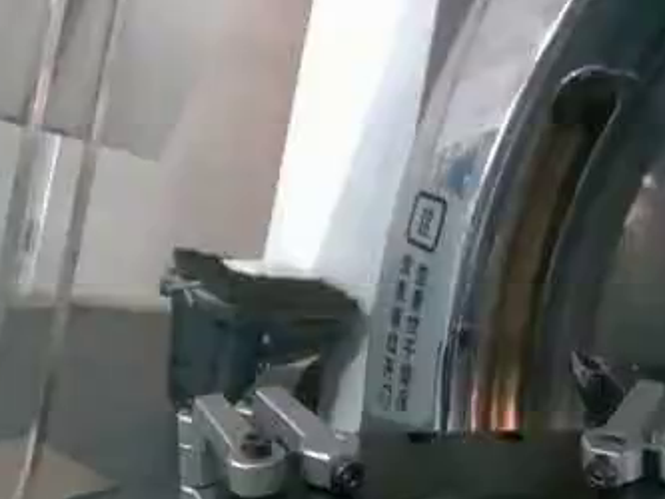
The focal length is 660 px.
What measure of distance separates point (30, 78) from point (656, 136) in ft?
4.249

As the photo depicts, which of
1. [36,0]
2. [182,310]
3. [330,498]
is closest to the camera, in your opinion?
[330,498]

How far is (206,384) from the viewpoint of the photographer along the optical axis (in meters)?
1.735

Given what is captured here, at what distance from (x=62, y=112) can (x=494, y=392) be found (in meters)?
1.302

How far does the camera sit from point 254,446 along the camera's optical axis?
15.2 centimetres

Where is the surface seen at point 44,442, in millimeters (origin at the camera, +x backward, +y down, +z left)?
(-1466, 394, 583)

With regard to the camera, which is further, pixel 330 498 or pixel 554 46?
pixel 554 46

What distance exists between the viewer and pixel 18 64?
1283 millimetres

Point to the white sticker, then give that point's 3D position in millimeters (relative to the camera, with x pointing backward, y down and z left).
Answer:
[426,264], at (-268, 6, -39)

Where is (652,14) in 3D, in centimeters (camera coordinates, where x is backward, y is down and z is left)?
(-22.3, -8.5, -11.6)

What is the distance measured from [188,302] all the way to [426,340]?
5.019ft

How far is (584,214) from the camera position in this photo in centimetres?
25.6

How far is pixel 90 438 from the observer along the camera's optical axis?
5.479 feet

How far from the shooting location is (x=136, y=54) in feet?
4.683

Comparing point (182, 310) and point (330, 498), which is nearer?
point (330, 498)

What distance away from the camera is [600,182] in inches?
9.94

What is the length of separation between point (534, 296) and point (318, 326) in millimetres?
1470

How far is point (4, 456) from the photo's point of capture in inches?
57.59
